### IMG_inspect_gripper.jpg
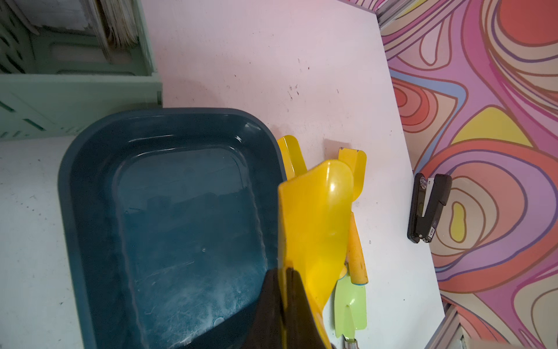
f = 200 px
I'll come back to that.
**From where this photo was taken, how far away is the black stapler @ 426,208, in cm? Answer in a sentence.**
The camera sees the black stapler @ 426,208 at a depth of 42.3 centimetres.

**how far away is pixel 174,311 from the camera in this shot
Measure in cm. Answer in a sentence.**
Pixel 174,311 lies at roughly 19.1 centimetres from the camera.

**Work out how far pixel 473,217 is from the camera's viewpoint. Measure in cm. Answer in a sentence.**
The camera's distance to pixel 473,217 comes out to 43.9 centimetres.

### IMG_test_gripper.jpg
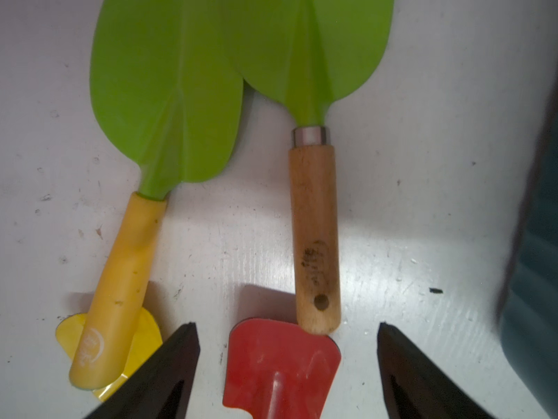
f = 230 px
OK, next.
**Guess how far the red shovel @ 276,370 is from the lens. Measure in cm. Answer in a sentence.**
From the lens, the red shovel @ 276,370 is about 14.7 centimetres away.

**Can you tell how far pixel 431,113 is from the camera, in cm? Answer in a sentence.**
Pixel 431,113 appears at a camera distance of 10.7 centimetres.

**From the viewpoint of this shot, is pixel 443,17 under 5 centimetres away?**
no

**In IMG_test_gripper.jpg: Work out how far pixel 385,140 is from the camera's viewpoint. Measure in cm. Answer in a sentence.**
The z-distance from the camera to pixel 385,140 is 11.3 centimetres.

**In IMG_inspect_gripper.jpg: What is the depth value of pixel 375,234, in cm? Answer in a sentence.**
The picture puts pixel 375,234 at a depth of 36.8 centimetres.

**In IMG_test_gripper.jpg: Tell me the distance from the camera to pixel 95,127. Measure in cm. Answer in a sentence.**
The picture puts pixel 95,127 at a depth of 12.8 centimetres.

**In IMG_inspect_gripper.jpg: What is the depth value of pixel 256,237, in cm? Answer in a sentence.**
Seen from the camera, pixel 256,237 lies at a depth of 24.2 centimetres.

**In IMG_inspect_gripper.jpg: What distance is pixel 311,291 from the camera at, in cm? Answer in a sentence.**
Pixel 311,291 is at a depth of 11.8 centimetres.

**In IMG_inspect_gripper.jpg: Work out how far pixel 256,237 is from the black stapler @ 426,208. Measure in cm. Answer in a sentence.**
distance from pixel 256,237 to the black stapler @ 426,208 is roughly 39.1 centimetres

